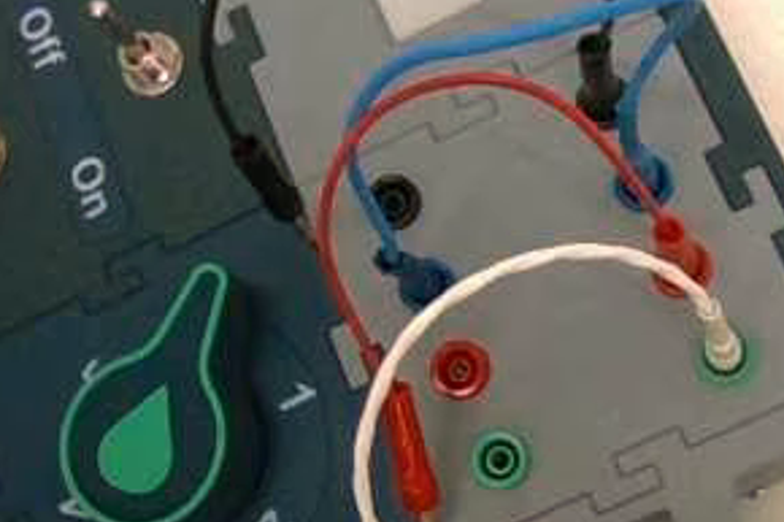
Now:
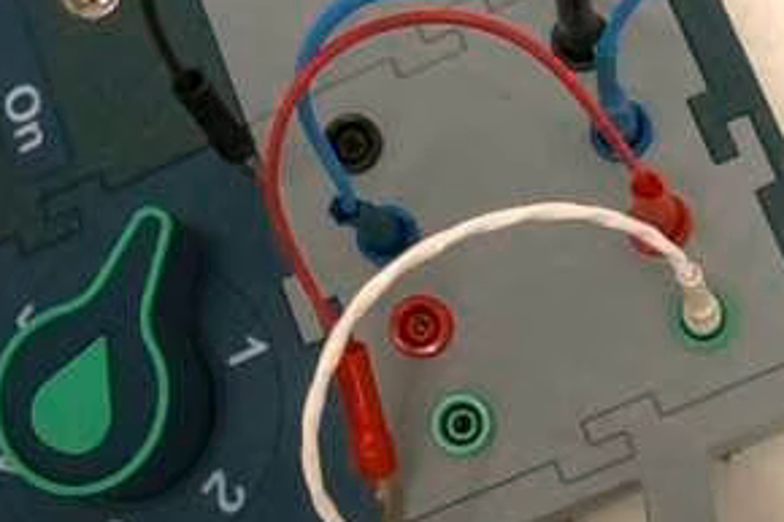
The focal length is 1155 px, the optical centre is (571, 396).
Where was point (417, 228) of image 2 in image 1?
[456, 276]
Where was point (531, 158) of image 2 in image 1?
[560, 209]
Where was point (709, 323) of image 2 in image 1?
[731, 358]
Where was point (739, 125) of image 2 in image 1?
[753, 175]
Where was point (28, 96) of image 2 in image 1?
[93, 166]
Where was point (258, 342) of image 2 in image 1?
[307, 388]
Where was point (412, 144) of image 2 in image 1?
[449, 201]
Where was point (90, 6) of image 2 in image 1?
[150, 84]
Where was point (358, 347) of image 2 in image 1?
[402, 387]
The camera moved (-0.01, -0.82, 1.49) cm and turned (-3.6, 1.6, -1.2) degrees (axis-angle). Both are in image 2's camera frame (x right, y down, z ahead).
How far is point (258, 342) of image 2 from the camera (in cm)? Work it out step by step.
Match in image 1: (307, 388)
Lens distortion: small
Without the rotation = (307, 388) rotated by (3.6, -1.6, 1.2) degrees = (273, 309)
Parallax in y = 309 - 342 = -33 px
Pixels from centre = 309 - 396 = -87 px
Depth = (focal length × move down - pixels from centre × move ahead) / parallax = (1155 × (-0.82) - (-87) × 1.49) / (-33) = (-947.1 - (-129.63)) / (-33) = -817.47 / (-33) = 24.8 cm
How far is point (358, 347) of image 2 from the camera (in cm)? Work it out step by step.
Match in image 1: (402, 387)
Lens distortion: small
Without the rotation = (402, 387) rotated by (3.6, -1.6, 1.2) degrees = (369, 310)
Parallax in y = 310 - 347 = -37 px
Pixels from centre = 310 - 396 = -86 px
Depth = (focal length × move down - pixels from centre × move ahead) / parallax = (1155 × (-0.82) - (-86) × 1.49) / (-37) = (-947.1 - (-128.14)) / (-37) = -818.96 / (-37) = 22.1 cm
